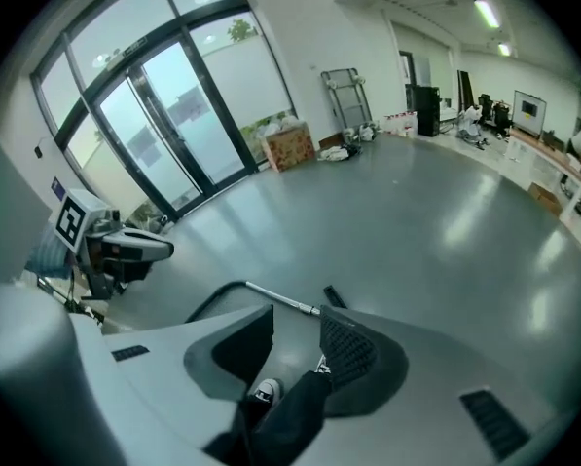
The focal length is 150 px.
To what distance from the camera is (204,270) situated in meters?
1.04

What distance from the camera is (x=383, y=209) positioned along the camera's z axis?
2.861 feet

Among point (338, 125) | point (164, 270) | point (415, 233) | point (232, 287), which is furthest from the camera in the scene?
point (338, 125)

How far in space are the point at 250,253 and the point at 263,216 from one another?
390 mm

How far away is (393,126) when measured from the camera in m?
1.88

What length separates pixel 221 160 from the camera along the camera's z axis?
187.8 centimetres

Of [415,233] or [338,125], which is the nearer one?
[415,233]

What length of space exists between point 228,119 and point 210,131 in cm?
27.9

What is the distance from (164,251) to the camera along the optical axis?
0.17m

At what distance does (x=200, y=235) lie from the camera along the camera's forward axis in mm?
1451

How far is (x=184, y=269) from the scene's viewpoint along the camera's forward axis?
1.15 m

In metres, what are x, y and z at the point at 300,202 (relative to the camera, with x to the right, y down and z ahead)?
(0.081, -0.259, 1.226)

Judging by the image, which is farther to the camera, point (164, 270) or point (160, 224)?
point (160, 224)

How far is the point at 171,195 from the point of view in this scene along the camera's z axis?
1.84 m

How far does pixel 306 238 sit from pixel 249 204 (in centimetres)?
86.0

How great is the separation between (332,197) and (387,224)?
489 millimetres

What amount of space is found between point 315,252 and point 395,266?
42.8 cm

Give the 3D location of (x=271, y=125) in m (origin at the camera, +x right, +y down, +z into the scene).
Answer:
(-0.251, -1.357, 1.618)

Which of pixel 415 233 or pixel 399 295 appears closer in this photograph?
pixel 399 295

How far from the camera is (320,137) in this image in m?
1.92

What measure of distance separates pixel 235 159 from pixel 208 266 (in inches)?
63.16

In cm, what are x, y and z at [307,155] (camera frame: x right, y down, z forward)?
(22.1, -105.6, 186.6)

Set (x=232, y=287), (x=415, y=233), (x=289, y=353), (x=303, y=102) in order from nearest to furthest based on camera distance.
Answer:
(x=289, y=353) → (x=415, y=233) → (x=232, y=287) → (x=303, y=102)
